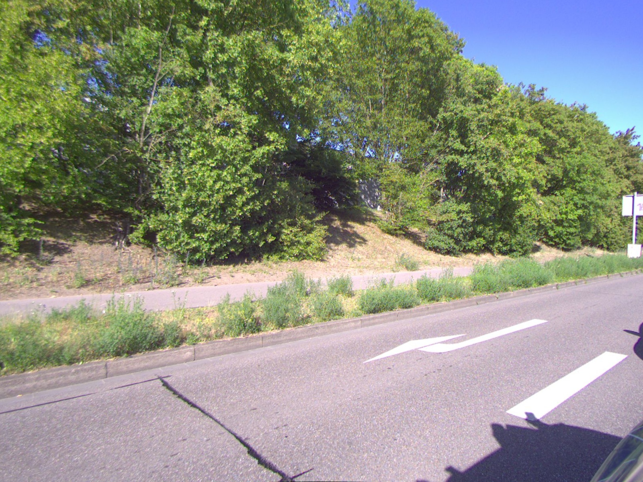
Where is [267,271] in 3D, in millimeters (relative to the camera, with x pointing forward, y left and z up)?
(11020, 1506, -805)

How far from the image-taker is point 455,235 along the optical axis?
18765mm

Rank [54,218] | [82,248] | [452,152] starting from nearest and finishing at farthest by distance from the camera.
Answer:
[82,248]
[54,218]
[452,152]

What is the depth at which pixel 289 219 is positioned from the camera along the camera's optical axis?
12.7 m

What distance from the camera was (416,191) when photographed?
21.8 metres

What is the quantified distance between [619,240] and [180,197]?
38.3m

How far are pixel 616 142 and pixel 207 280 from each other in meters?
40.1

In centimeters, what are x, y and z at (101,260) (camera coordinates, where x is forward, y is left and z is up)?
(944, 522, -44)

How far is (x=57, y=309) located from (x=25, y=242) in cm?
471

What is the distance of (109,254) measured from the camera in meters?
9.75

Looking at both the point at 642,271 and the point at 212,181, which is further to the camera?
the point at 642,271

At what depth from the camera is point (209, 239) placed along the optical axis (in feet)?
34.5

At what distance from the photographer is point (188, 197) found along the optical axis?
9.73m

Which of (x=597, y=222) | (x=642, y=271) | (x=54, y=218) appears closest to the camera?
(x=54, y=218)

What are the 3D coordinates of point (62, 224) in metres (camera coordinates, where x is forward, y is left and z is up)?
(10.34, 6.73, 0.40)

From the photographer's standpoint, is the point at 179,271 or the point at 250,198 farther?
the point at 250,198

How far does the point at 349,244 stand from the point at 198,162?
7.31 m

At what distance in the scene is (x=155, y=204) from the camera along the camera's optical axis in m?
11.0

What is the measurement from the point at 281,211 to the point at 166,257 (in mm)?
4598

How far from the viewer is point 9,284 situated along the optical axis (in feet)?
25.0

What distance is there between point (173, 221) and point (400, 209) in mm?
11015

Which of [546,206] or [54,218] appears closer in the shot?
[54,218]

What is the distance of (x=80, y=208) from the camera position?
37.6 ft
